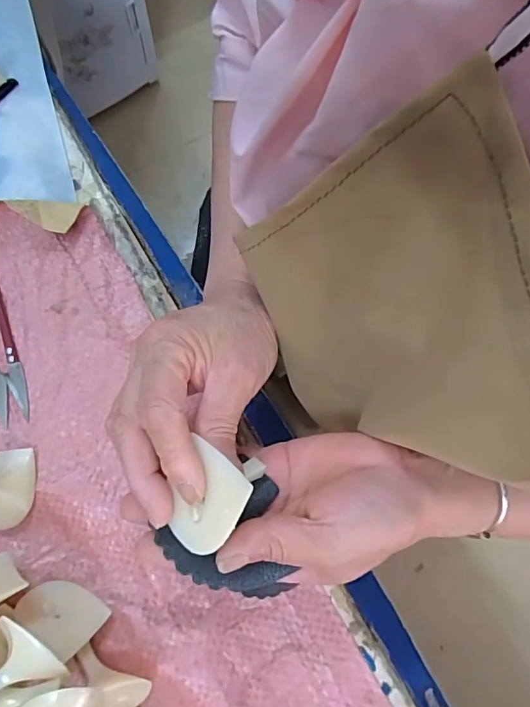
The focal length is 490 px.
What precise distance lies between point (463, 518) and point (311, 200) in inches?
7.06

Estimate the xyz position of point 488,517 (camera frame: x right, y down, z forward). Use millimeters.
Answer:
(116, 85, 268)

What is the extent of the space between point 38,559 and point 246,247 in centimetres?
24.3

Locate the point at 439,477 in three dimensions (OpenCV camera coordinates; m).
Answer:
(0.090, 0.064, 0.263)

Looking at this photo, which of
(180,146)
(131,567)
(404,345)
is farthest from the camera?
(180,146)

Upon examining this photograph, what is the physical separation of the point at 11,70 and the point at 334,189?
331 mm

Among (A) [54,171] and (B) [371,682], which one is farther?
(A) [54,171]

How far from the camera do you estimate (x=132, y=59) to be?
1.01 m

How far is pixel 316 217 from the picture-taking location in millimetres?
222

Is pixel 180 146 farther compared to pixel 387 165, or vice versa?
pixel 180 146

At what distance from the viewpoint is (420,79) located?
0.19 metres

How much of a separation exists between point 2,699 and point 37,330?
8.63 inches

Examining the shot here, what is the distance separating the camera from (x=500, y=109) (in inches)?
6.63

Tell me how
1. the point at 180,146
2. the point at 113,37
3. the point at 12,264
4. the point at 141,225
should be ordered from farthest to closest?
the point at 180,146 > the point at 113,37 > the point at 141,225 > the point at 12,264

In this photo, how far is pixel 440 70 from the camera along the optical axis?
188 millimetres

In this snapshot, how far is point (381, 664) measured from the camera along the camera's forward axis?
1.071 ft

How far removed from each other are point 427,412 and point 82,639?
9.27 inches

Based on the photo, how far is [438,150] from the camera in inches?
7.43

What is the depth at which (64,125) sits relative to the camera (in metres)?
0.38

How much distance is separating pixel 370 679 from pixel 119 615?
0.16m

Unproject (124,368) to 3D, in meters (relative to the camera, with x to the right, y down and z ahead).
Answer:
(-0.102, 0.010, 0.347)

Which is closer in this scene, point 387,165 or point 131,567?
point 387,165

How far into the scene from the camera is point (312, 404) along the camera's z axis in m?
0.31
